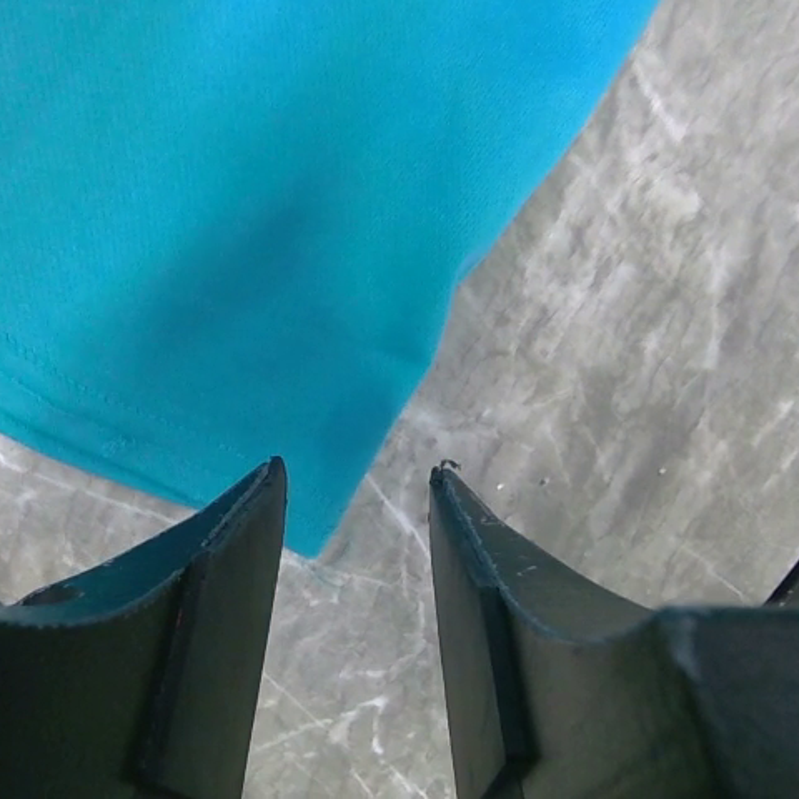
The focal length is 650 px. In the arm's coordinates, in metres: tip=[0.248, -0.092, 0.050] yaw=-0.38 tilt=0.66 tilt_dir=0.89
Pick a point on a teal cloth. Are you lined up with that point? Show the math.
Teal cloth: at (168, 237)
Where the gripper would land if lowered vertically: (330, 430)
Gap right in the image ≈ -0.041 m
Gap up in the image ≈ 0.054 m
Image right, in the arm's axes = (cos(yaw), sin(yaw)) = (cos(-0.38), sin(-0.38)) = (0.929, -0.371)
Image up, in the arm's axes = (-sin(yaw), cos(yaw)) = (0.371, 0.929)
Move = gap right · image right + gap up · image up = -0.041 · (0.929, -0.371) + 0.054 · (0.371, 0.929) = (-0.018, 0.065) m
Target = tip + move = (0.248, -0.092) + (-0.018, 0.065) = (0.230, -0.027) m
Distance to move = √((-0.018)² + 0.065²) = 0.067 m
Lined up (within 0.02 m)? 0.067 ≥ 0.02, so no
